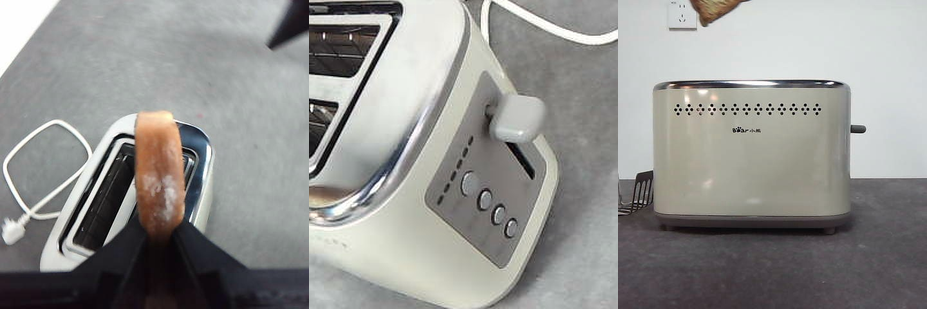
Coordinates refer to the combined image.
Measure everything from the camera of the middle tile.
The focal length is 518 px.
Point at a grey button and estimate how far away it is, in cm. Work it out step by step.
Location: (517, 117)
Endpoints: (492, 114), (542, 123)
Span in pixels = √((542 - 492)² + (123 - 114)²) = 51 px
Physical span ≈ 2.9 cm
Depth = focal length · physical span / span in pixels = 518 · 2.9 / 51 = 29.5 cm
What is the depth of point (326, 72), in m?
0.388
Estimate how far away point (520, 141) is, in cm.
28.7
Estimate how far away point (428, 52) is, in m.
0.272
